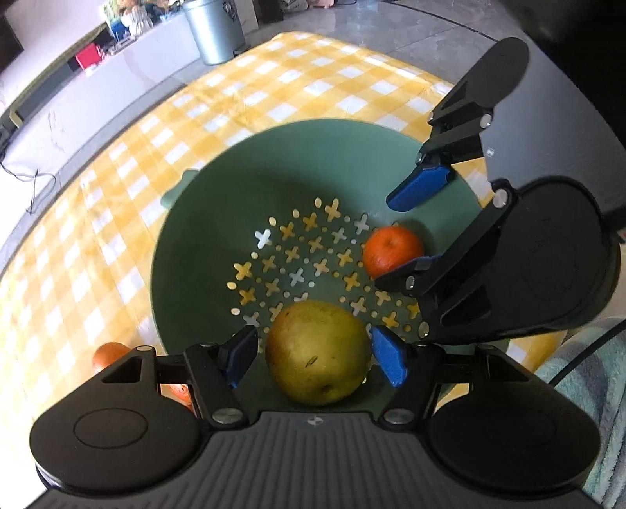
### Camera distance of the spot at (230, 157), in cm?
18.8

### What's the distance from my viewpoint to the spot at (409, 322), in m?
0.205

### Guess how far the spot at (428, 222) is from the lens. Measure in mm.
194

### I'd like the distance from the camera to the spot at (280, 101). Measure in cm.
32.7

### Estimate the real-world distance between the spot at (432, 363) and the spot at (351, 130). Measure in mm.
163

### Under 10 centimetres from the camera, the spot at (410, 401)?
yes

